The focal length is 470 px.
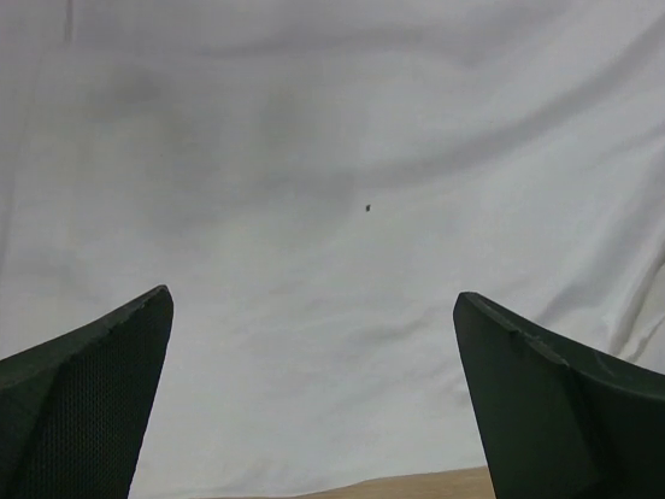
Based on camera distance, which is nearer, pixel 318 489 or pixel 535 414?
pixel 535 414

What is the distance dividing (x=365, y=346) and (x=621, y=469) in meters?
0.205

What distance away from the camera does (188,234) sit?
20.9cm

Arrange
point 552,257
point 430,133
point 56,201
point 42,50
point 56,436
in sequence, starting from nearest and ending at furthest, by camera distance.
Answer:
point 56,436
point 42,50
point 56,201
point 430,133
point 552,257

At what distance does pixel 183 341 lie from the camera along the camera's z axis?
0.754 ft

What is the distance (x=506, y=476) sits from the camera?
0.369 feet

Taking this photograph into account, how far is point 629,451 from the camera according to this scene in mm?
69

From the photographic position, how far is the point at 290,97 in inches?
7.91

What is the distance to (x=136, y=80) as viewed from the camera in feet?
0.582

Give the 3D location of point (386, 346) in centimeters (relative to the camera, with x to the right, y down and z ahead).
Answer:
(3.1, 5.7, 27.9)

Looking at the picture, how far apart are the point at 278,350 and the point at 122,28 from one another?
16.5 cm

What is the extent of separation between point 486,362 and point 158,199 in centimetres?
14.5

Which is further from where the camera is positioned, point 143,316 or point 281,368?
point 281,368

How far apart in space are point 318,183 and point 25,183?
11.9 centimetres

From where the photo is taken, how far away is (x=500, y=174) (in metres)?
0.258

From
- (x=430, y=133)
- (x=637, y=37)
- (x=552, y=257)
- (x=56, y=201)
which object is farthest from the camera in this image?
(x=552, y=257)

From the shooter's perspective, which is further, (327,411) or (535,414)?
(327,411)

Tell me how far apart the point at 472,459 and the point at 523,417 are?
0.947 ft

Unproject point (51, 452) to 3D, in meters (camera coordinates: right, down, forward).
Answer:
(-0.050, 0.036, 0.082)

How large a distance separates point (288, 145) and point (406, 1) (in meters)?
0.080

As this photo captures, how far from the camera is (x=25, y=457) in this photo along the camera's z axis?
0.248ft

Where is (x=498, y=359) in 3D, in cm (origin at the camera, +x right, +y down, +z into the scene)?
(4.1, 2.7, 11.7)

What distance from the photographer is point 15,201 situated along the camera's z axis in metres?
0.179
